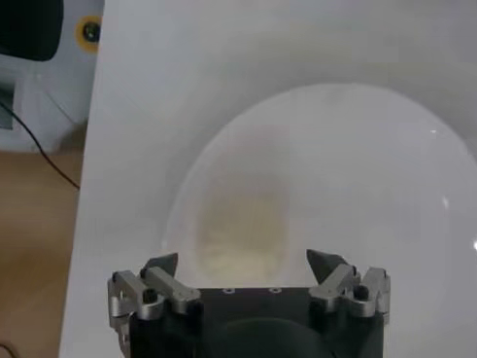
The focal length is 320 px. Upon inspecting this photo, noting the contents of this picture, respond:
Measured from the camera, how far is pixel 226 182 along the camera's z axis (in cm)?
27.3

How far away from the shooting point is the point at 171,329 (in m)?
0.137

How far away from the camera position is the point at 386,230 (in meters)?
0.306

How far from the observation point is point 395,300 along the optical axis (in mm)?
308

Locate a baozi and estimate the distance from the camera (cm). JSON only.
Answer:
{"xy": [242, 231], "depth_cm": 28.2}

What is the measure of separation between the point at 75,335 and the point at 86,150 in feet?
0.527

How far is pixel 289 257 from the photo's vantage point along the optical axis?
293 mm

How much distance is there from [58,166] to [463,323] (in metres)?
0.999

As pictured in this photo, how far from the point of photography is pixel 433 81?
1.041 ft

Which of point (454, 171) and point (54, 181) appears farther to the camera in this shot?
point (54, 181)

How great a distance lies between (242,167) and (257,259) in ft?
0.272

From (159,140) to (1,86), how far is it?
2.269 ft

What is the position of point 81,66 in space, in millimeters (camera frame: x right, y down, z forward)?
(-374, -266, 750)

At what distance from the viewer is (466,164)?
0.971 ft

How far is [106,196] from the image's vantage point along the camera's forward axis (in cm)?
27.5

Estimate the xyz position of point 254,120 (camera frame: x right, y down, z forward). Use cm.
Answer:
(1.3, -4.8, 26.7)

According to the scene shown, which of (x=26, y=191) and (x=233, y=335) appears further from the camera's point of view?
(x=26, y=191)

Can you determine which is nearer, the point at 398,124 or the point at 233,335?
the point at 233,335
